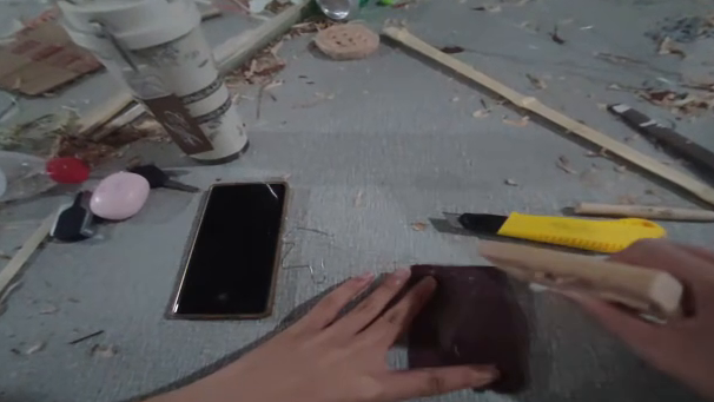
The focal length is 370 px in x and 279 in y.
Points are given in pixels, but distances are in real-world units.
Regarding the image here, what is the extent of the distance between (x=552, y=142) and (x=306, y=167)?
0.248 meters

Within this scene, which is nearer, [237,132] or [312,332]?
[312,332]

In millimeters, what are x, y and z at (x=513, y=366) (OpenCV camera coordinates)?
(105, 146, 237)

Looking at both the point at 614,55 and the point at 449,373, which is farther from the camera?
the point at 614,55

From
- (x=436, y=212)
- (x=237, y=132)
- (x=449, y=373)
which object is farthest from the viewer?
(x=237, y=132)

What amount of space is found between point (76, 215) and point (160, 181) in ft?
0.275

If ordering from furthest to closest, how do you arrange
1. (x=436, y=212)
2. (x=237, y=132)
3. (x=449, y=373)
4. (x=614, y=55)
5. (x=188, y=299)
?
(x=614, y=55) > (x=237, y=132) > (x=436, y=212) > (x=188, y=299) > (x=449, y=373)

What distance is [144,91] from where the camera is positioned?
278 millimetres

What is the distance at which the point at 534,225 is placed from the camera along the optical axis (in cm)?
29.6

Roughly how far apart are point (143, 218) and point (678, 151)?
20.30 inches

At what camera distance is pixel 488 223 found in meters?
0.307

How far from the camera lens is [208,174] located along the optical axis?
0.383 meters

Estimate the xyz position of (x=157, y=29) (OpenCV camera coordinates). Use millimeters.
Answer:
(-128, -145, 252)

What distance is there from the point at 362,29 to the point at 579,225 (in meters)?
0.447

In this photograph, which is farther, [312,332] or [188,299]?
[188,299]

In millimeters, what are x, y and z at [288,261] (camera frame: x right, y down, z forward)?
(-57, 67, 306)

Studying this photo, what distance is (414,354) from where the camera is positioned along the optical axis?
0.803 ft

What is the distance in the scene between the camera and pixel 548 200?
0.334 metres

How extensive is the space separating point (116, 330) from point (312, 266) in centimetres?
16.3

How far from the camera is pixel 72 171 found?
1.161 ft

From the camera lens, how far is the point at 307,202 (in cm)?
34.7

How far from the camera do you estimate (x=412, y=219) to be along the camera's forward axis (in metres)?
0.326

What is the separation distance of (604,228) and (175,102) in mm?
358
